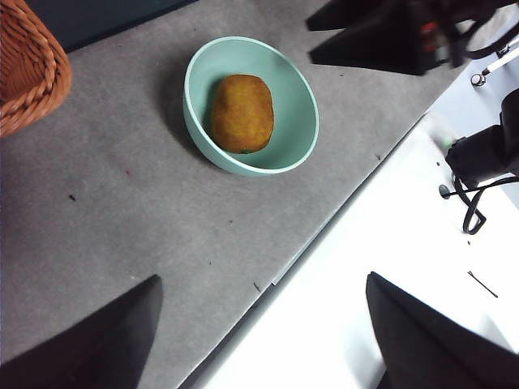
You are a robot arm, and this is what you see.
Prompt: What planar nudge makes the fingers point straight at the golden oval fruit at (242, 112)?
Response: Before approaching the golden oval fruit at (242, 112), the arm must first move 0.021m to the left and 0.029m up.

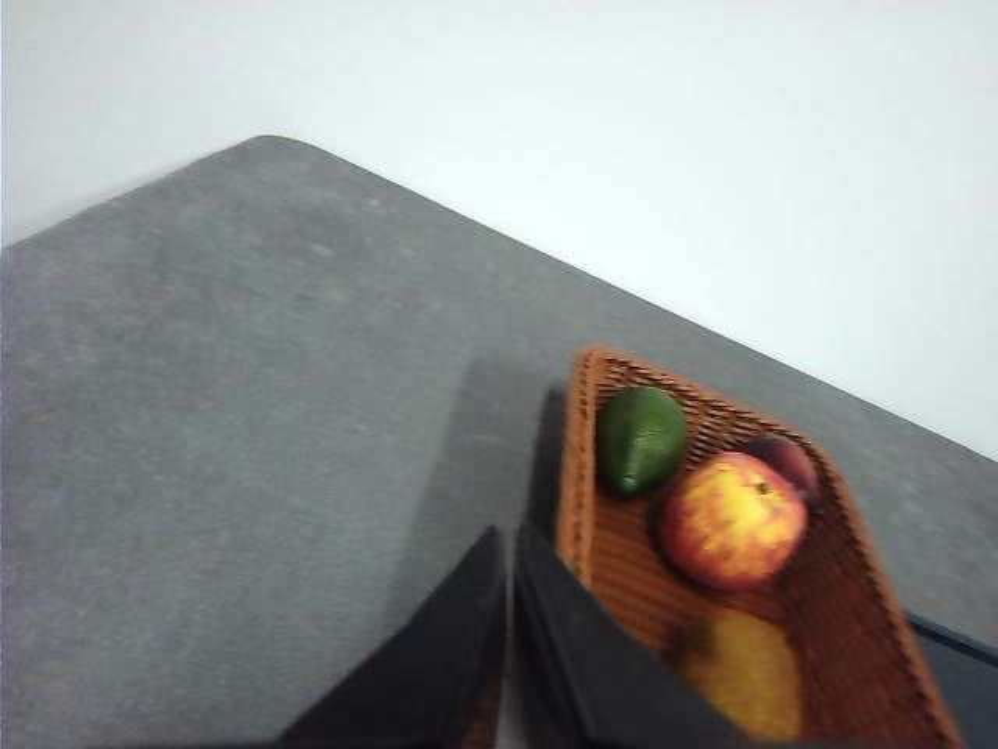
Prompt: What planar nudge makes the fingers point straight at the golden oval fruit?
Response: Before approaching the golden oval fruit, the arm must first move 0.096m to the right and 0.150m down.

